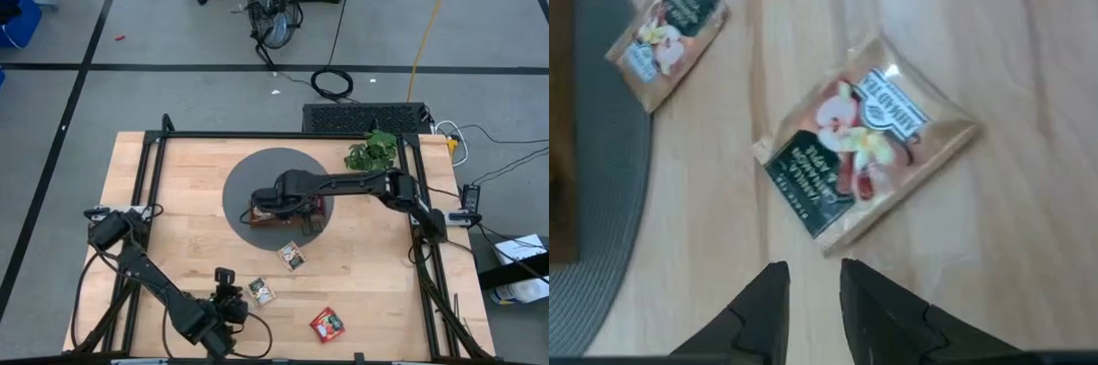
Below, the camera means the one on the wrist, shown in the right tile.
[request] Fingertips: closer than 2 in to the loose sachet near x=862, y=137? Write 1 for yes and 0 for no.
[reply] 0
